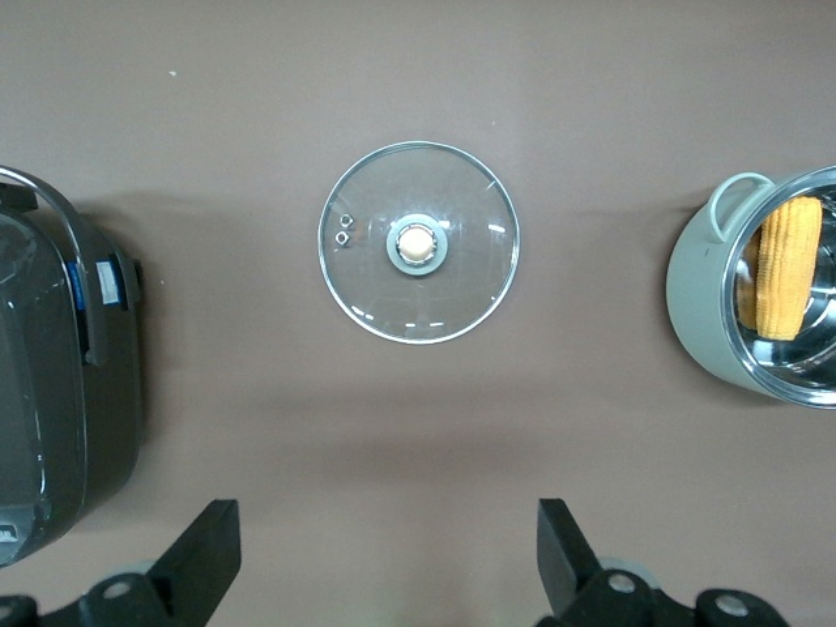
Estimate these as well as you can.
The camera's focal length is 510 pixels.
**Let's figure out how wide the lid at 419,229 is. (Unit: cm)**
Close to 24.1 cm.

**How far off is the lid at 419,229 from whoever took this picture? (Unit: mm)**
It's about 588 mm away.

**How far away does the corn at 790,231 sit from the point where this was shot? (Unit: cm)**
The corn at 790,231 sits about 50.9 cm away.

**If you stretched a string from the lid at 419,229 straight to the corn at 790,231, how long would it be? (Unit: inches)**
~15.2 in

